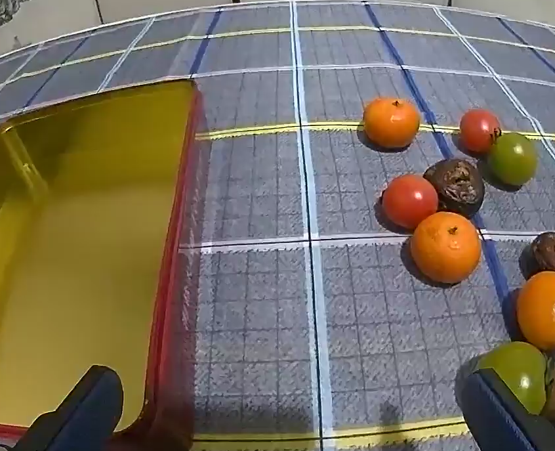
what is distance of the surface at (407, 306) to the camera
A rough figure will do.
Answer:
19 cm.
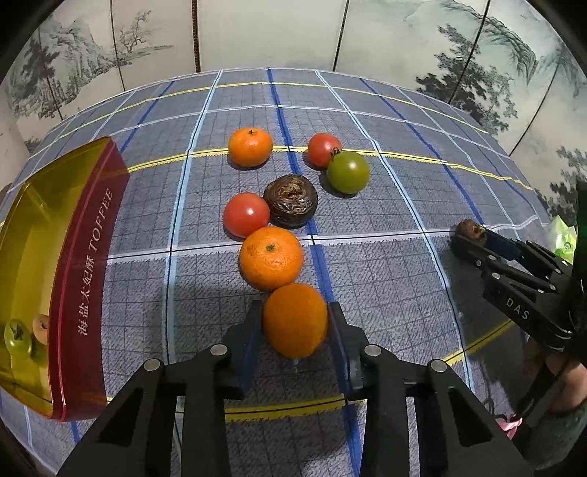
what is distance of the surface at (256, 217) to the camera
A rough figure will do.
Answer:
14 cm.
